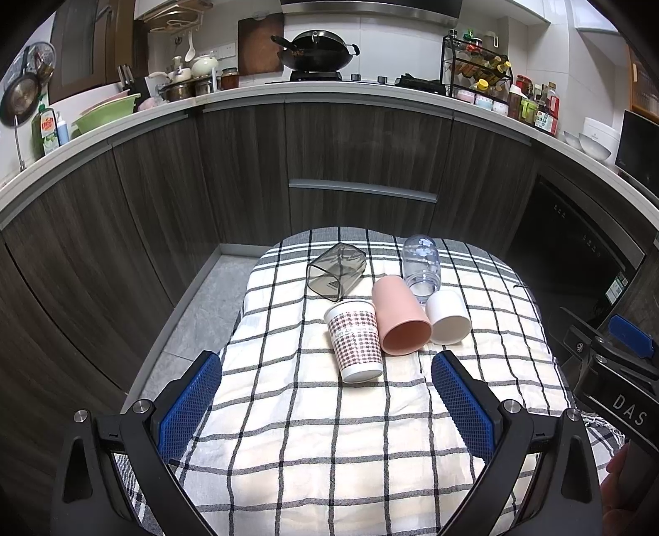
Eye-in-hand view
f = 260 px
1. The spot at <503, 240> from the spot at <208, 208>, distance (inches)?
53.4 in
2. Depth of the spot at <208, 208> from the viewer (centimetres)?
105.9 cm
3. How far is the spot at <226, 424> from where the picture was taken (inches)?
9.8 in
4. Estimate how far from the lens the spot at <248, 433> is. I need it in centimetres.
24.4 cm
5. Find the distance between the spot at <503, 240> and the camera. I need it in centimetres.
97.0 cm
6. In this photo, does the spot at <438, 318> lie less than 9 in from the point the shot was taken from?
no
